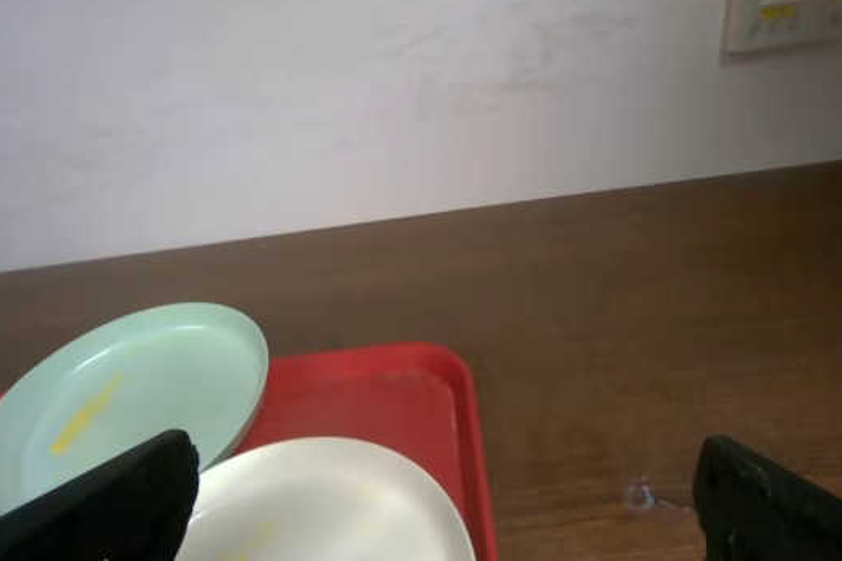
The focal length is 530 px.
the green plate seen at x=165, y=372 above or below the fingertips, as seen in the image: above
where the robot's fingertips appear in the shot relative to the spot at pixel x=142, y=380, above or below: below
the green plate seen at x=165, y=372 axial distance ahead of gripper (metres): 0.25
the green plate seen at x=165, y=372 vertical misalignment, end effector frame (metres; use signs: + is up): -0.16
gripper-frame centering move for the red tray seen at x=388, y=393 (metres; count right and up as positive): [-0.04, -0.16]
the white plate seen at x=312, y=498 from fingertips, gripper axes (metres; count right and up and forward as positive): [-0.07, -0.16, 0.14]
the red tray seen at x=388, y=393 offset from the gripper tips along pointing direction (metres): 0.22
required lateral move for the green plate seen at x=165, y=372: left
